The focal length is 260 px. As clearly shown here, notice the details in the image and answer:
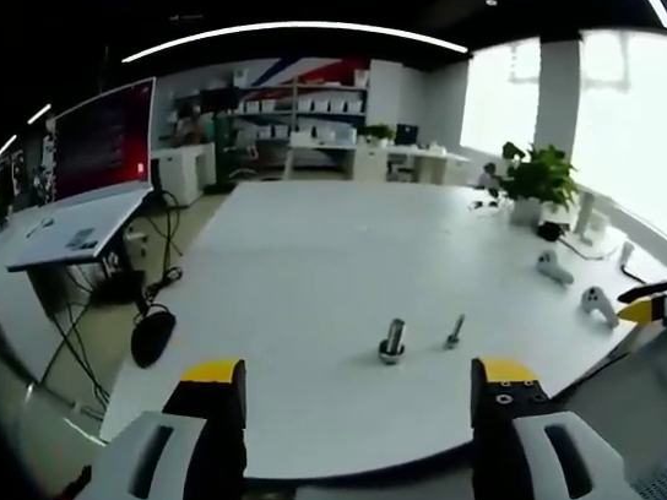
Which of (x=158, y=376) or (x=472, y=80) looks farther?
(x=472, y=80)

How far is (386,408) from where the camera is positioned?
0.26 metres

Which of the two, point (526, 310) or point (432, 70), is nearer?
point (526, 310)

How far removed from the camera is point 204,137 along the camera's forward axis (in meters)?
3.51

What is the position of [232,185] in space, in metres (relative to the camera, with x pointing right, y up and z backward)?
(-1.572, 0.980, -3.715)

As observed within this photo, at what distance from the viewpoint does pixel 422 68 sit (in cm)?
471.2

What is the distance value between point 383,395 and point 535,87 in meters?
3.67

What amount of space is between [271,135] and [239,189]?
4.59m

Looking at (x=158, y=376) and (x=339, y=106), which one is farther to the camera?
(x=339, y=106)

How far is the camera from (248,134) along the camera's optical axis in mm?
4934

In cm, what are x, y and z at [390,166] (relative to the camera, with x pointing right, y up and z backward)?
(107.4, 160.9, -470.7)

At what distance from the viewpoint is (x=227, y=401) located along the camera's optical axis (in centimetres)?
7.5

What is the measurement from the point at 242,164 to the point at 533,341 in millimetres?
5018

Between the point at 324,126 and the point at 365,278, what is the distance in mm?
5260

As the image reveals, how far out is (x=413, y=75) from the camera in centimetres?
478.0

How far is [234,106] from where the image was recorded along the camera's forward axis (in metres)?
3.26

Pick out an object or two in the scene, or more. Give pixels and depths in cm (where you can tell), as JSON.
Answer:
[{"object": "white desk", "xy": [314, 267], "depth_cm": 53.3}, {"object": "monitor screen", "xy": [102, 146]}]

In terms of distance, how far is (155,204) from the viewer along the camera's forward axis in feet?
10.48
